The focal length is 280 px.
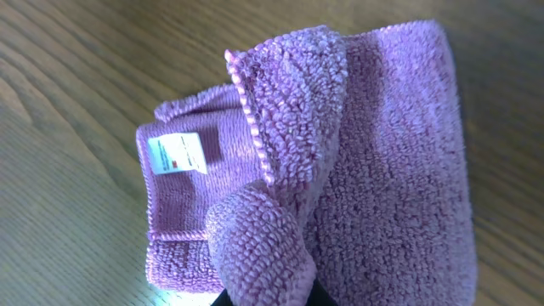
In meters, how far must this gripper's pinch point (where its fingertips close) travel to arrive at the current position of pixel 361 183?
0.047

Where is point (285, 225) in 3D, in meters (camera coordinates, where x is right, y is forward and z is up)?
(0.005, 0.079, -0.021)

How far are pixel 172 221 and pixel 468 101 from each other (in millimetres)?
165

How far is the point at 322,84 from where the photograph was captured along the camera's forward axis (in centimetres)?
9.8

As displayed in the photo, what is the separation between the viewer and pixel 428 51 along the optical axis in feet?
0.349

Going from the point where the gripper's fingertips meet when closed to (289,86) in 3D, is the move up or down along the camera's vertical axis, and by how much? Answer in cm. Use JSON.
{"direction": "up", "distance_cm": 5.8}

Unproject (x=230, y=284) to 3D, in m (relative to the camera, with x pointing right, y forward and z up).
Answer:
(-0.009, 0.066, -0.032)

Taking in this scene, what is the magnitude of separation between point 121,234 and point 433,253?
167mm

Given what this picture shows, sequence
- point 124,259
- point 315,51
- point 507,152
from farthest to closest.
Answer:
point 124,259, point 507,152, point 315,51

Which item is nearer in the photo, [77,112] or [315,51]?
[315,51]

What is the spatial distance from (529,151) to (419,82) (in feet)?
0.263

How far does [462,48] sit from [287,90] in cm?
11.2

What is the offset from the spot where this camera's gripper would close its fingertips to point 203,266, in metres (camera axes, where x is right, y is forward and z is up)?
(-0.033, 0.042, -0.022)

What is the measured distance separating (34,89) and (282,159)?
0.193 m

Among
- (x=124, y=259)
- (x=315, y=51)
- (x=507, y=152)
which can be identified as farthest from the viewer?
(x=124, y=259)

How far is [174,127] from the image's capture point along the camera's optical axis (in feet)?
0.487

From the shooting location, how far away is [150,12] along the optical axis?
0.175 metres

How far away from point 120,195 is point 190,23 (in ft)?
0.377

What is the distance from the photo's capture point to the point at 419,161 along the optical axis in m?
0.109

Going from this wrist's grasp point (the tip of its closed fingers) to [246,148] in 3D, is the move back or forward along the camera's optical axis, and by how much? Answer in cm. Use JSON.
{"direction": "forward", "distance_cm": 4.9}

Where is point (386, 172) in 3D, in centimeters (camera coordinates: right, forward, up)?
(4.7, 11.1, -0.9)

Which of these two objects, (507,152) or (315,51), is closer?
(315,51)

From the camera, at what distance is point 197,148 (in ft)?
0.467

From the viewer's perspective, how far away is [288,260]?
70 millimetres

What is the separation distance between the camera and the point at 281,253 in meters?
0.073

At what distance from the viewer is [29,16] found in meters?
0.190

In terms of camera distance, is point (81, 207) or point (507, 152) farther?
point (81, 207)
